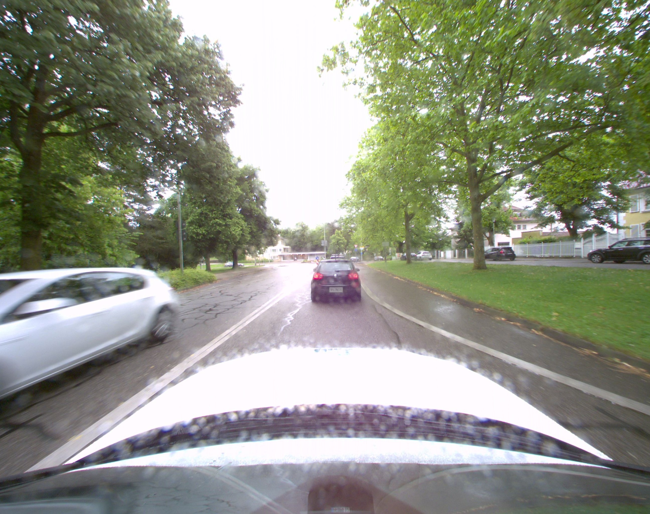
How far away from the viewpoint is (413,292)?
33.8ft

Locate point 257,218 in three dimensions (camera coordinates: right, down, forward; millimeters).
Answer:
(-11599, -5864, 39179)

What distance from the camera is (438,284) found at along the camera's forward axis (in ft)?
35.9

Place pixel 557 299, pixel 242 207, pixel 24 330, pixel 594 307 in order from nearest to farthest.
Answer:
pixel 24 330 → pixel 594 307 → pixel 557 299 → pixel 242 207

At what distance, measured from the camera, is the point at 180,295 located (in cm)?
528

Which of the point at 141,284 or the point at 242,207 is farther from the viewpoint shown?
the point at 242,207

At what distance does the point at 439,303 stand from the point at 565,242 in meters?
26.0

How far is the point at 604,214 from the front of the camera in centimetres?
2486

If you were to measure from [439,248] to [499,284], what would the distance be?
45307 millimetres

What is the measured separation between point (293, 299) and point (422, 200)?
16440mm

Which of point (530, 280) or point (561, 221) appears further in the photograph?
point (561, 221)

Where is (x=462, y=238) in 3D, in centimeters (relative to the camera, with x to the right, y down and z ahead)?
(2390, -306, 4377)

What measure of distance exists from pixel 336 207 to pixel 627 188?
87.4 feet

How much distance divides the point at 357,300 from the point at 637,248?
62.5ft

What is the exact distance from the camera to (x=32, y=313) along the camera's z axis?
285 cm

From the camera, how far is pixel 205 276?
17.4 meters

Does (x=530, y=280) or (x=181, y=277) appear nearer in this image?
(x=181, y=277)

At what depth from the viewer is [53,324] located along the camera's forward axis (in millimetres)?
2862

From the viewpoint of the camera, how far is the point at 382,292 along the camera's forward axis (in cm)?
1022

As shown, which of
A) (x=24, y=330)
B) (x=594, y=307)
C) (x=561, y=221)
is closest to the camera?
(x=24, y=330)

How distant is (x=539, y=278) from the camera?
9724mm

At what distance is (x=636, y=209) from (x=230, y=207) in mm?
44235

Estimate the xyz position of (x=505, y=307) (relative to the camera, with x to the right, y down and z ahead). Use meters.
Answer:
(4.49, 1.32, 6.22)
